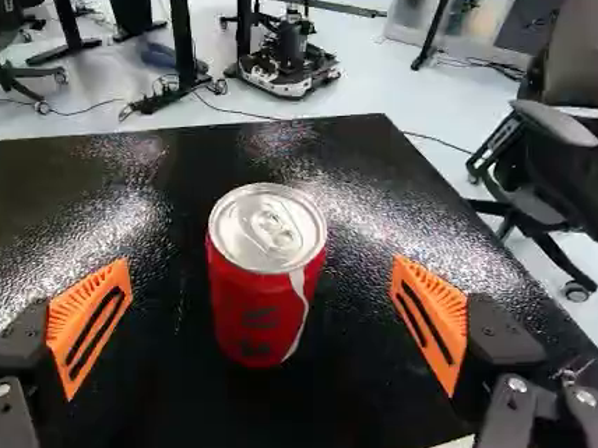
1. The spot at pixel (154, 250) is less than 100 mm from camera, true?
no
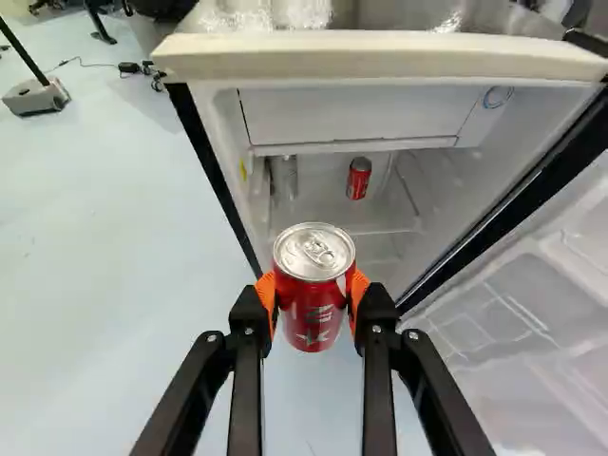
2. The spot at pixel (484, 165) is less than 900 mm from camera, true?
yes
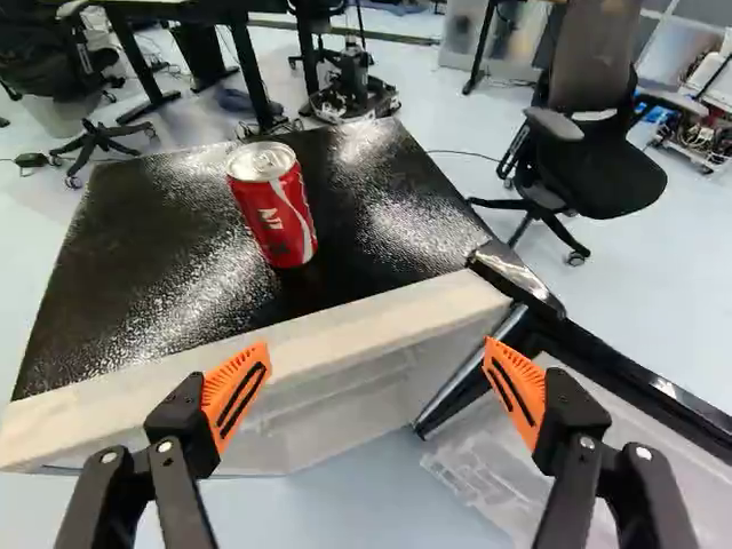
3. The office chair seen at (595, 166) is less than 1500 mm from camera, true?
yes
